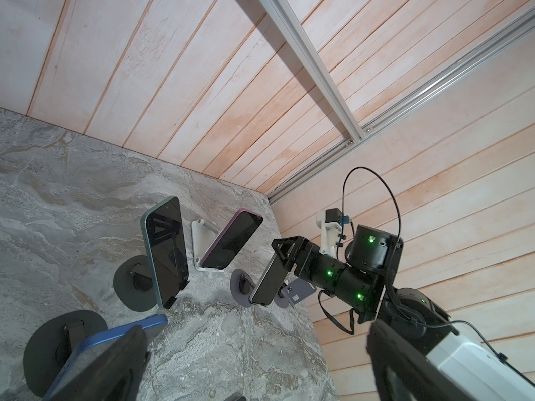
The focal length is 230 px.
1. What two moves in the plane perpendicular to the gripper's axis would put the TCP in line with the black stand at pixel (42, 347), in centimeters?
left 24.2 and down 16.1
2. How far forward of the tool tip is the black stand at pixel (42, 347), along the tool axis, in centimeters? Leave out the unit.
10.4
